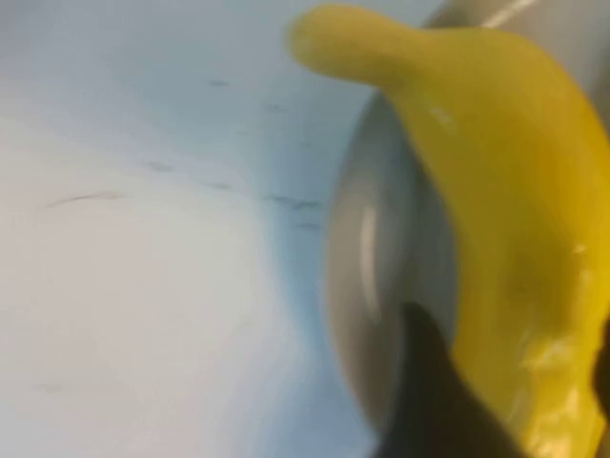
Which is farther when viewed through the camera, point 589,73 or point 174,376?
point 174,376

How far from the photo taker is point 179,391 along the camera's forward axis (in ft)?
0.706

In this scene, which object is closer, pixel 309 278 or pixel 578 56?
pixel 578 56

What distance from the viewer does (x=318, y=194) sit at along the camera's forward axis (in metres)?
0.183

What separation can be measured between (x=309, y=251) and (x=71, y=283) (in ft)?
0.272

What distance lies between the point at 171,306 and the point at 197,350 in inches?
0.77

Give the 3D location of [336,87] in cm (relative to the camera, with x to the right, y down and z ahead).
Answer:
(1.0, -4.5, 16.7)

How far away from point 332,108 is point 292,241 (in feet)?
0.147

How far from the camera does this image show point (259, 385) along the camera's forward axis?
0.696ft

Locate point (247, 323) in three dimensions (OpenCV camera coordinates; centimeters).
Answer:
(-1.9, 2.9, 20.0)

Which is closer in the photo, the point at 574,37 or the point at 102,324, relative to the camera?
the point at 574,37

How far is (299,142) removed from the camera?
0.177 meters

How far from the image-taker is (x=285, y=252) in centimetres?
19.0

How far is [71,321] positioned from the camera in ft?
0.674

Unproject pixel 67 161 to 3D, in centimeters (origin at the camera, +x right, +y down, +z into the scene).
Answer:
(-7.4, -2.5, 18.3)

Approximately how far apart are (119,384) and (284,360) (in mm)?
63

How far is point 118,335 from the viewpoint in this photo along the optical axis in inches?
8.16

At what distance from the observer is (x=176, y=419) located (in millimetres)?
219

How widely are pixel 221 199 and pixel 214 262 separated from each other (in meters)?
0.022

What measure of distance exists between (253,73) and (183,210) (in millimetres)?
49

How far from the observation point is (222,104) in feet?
0.559
